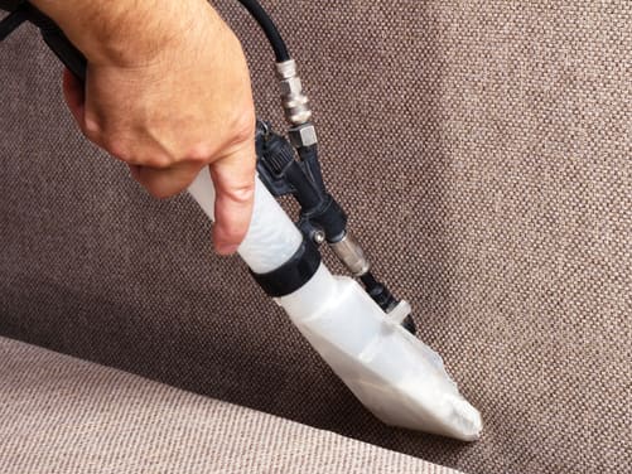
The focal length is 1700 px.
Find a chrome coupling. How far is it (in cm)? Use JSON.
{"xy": [293, 93], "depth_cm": 100.6}
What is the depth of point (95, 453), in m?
0.954
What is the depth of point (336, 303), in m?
1.007
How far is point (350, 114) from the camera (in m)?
1.093
